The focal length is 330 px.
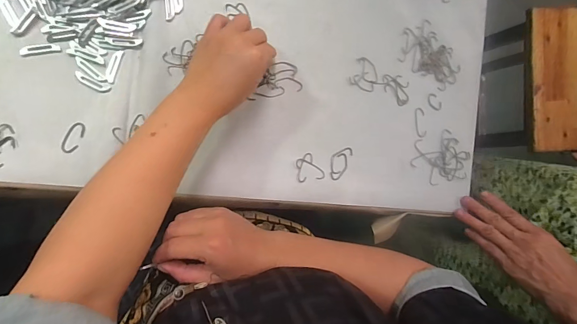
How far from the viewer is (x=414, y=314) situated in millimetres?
299

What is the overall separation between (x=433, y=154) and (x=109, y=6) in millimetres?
456

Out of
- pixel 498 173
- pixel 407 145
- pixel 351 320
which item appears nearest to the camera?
pixel 351 320

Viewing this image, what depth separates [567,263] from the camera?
15.19 inches

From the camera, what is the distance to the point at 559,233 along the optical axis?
1.551 ft

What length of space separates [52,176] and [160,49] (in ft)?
0.645

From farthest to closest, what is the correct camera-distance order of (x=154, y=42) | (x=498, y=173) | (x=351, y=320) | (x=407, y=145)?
(x=498, y=173)
(x=407, y=145)
(x=154, y=42)
(x=351, y=320)

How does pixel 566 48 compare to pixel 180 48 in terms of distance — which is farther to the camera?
pixel 566 48

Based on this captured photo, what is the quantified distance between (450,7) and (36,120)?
0.559 metres

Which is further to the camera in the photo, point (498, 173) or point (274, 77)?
point (498, 173)

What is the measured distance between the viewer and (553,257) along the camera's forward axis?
1.282ft

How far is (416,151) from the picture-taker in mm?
471

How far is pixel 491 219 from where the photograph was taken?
0.442m

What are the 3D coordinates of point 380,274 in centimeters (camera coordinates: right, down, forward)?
(10.1, 12.4, 36.7)

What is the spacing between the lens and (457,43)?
0.470 meters

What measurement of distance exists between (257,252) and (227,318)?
0.077 meters

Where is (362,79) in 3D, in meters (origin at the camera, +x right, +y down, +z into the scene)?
(0.102, -0.114, 0.458)

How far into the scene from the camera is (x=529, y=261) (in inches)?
15.82

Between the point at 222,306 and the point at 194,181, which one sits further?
the point at 194,181

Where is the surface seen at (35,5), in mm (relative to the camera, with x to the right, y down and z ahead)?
(-291, -180, 385)

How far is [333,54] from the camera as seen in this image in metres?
0.452

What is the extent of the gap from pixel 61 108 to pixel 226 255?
268 mm

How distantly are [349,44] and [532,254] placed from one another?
0.348 meters
